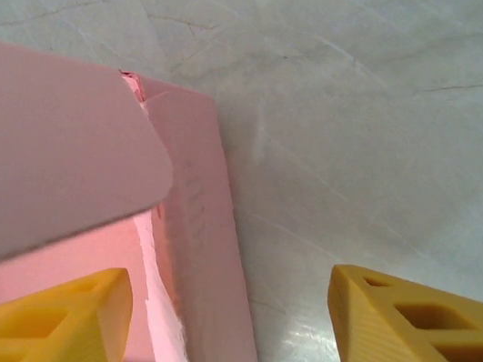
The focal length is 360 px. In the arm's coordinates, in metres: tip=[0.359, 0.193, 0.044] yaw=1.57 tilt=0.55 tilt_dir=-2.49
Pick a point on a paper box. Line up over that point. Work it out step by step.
Paper box: pixel (177, 250)
Going straight down, the gripper lands at: (260, 251)
Error right in the image: about -0.011 m
Error up in the image: about 0.011 m
Image right, in the arm's axes = (cos(yaw), sin(yaw)) = (cos(1.57), sin(1.57)) = (0.001, 1.000)
Image up, in the arm's axes = (-sin(yaw), cos(yaw)) = (-1.000, 0.001)
Move = error right * image right + error up * image up = -0.011 * (0.001, 1.000) + 0.011 * (-1.000, 0.001) = (-0.011, -0.011) m
Goal = tip + move = (0.359, 0.193) + (-0.011, -0.011) = (0.348, 0.182) m
Length of the move = sqrt((-0.011)^2 + (-0.011)^2) = 0.016 m
Already lined up (within 0.02 m)? 0.016 < 0.02, so yes
